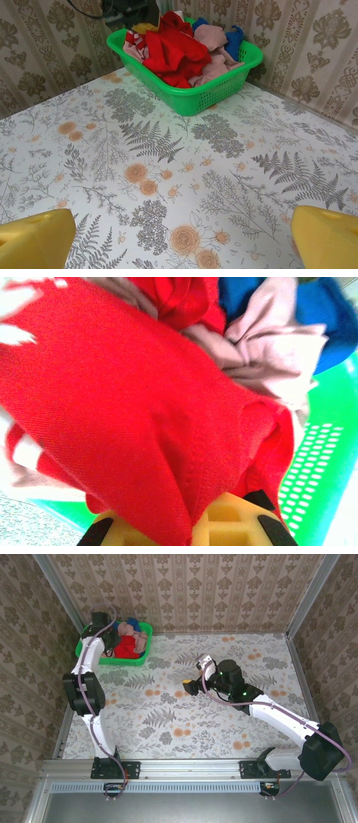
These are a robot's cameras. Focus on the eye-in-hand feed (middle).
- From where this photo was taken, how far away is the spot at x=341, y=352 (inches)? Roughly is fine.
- Roughly 7 inches.
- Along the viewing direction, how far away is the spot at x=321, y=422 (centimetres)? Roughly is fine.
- It's about 24 centimetres away.
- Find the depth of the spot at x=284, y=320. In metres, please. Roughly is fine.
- Roughly 0.16 metres from the viewpoint.
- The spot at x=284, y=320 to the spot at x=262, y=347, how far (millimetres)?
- Straight line: 26 millimetres.
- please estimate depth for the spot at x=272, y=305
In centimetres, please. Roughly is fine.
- It's 15 centimetres away.
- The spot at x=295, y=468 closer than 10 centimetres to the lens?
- No
